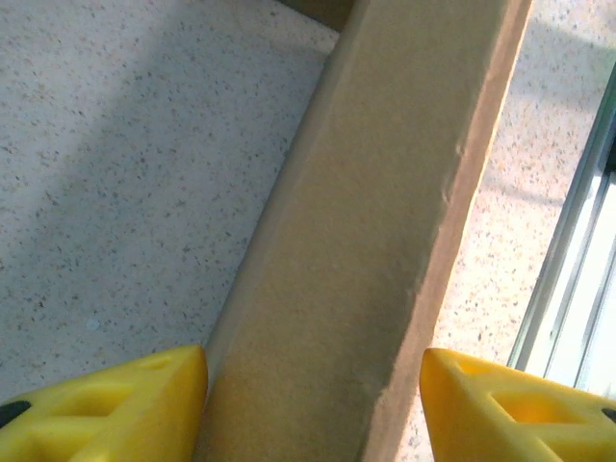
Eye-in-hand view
How far apart are pixel (399, 68) and pixel (307, 95) in real space, point to point in m?
About 0.180 m apart.
Is the camera more than 0.6 m away from pixel (283, 108)?
no
How much distance lies between pixel (188, 223) and pixel (344, 240), point to point in m?
roughly 0.176 m
Which sits closer to the camera, pixel (182, 335) or pixel (307, 95), in this frame?
Pixel (182, 335), it seems.
Between pixel (188, 223) and pixel (399, 68), which is nearer the lens?
Pixel (399, 68) is in front.
Can you tell how far pixel (344, 240) is from the camera in m?
The depth is 0.102 m.
I'm wondering how far pixel (182, 335) is from pixel (283, 108). In m, please.
roughly 0.174 m
Determine whether pixel (317, 165) is positioned at a distance of less than 0.2 m from the camera.
yes
